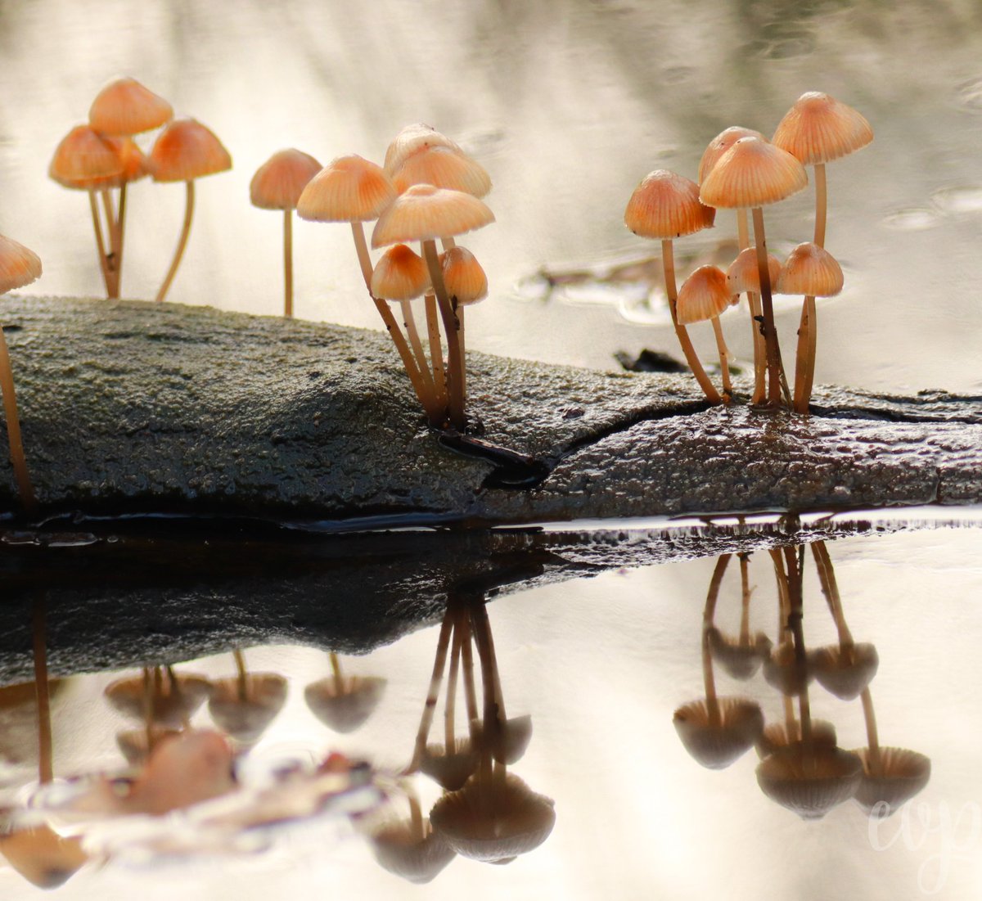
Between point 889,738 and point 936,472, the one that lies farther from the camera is point 936,472.
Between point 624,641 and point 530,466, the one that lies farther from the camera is point 530,466.
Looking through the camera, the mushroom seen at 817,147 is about 11.7in away.
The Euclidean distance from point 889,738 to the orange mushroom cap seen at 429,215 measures 4.2in.
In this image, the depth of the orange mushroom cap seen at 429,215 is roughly 11.1in.
